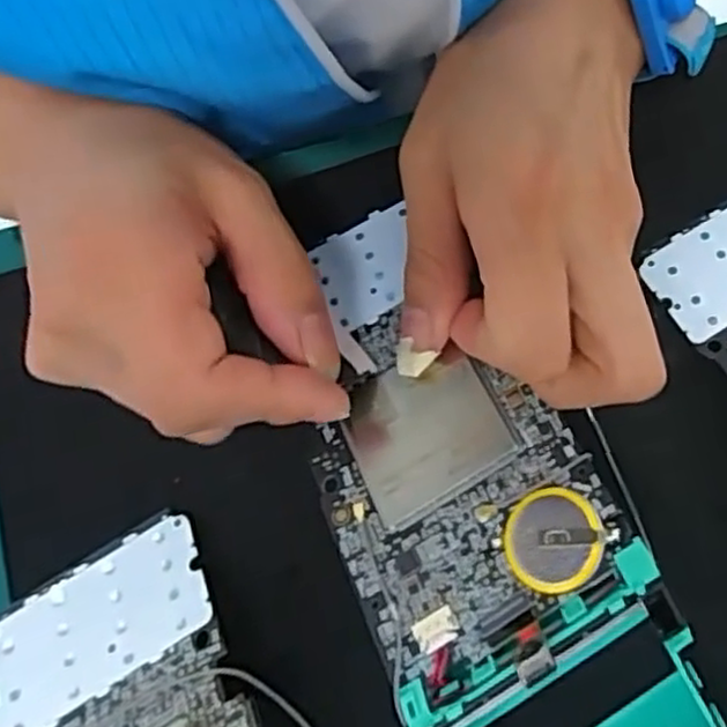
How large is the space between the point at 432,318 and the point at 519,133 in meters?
0.057

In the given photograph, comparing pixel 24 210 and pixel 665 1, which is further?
pixel 24 210

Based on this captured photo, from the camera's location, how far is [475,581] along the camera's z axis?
0.211 meters

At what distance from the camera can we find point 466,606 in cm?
21.0

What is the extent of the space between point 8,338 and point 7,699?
3.96 inches

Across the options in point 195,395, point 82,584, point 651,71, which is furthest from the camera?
point 82,584

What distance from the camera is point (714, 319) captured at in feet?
0.735

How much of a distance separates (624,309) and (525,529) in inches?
2.43

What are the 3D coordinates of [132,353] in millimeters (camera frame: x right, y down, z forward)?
(-51, -5, 198)

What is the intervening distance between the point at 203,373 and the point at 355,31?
0.328 feet

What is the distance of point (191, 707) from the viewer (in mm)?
237

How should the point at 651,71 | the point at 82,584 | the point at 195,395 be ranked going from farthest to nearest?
the point at 82,584 → the point at 651,71 → the point at 195,395

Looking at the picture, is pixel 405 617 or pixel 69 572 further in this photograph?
pixel 69 572

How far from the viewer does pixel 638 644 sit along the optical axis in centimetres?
23.6

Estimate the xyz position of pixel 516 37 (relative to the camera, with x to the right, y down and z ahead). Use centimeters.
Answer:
(4.1, -9.1, 20.3)

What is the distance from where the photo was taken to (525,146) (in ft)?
0.625

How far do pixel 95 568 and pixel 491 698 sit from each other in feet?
0.402

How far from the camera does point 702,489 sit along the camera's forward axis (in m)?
0.232

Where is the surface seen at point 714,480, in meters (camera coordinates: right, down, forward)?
(0.104, 0.035, 0.228)

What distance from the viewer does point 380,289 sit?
0.813 ft

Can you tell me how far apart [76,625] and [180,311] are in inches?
4.25

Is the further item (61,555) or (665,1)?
(61,555)

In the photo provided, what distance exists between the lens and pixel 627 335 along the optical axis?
0.619 feet
